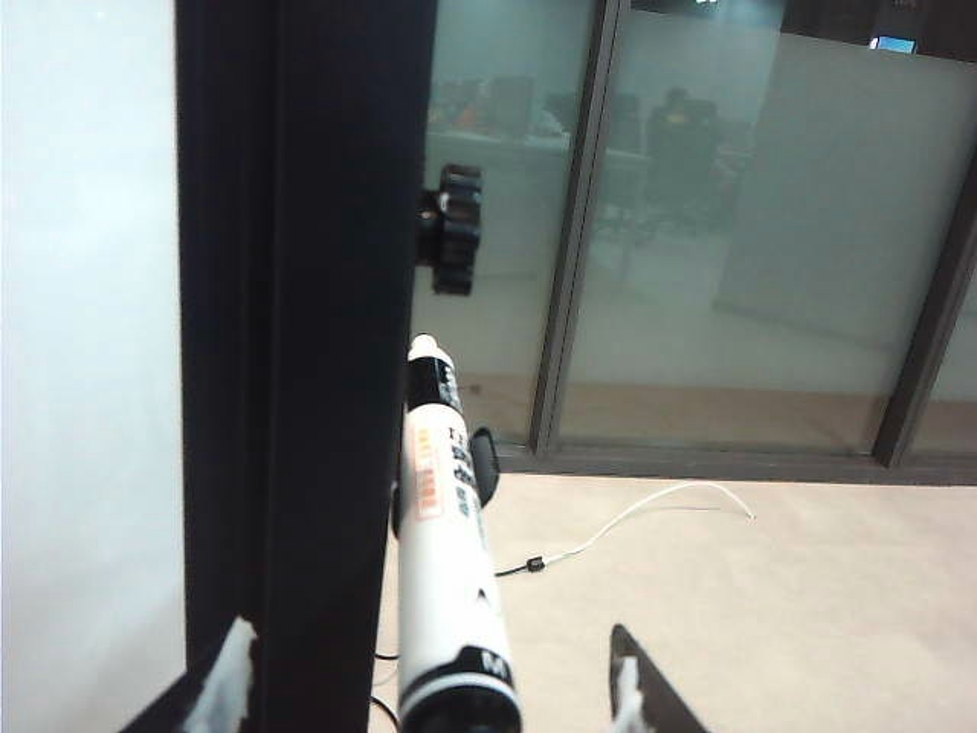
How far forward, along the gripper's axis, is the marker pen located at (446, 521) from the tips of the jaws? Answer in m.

Approximately 0.021 meters.

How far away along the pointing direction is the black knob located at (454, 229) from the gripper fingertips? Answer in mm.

43 millimeters.

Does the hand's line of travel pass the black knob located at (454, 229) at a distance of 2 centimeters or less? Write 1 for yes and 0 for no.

0

